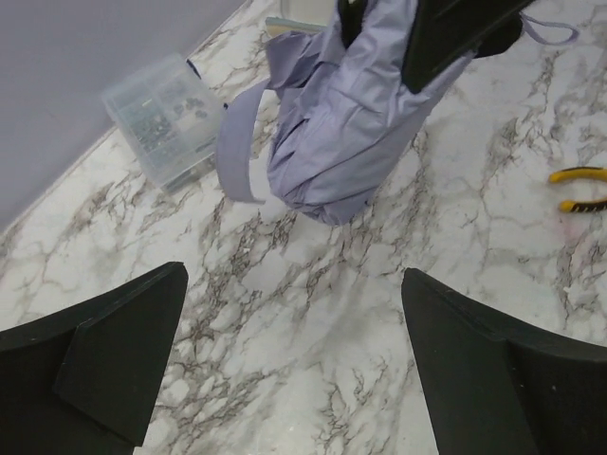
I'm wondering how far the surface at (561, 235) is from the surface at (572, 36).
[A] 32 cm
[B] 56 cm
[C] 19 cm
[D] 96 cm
[A]

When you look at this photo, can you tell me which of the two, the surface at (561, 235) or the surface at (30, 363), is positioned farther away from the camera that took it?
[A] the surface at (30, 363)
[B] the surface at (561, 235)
[B]

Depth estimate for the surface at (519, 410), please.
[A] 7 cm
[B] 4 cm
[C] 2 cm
[A]

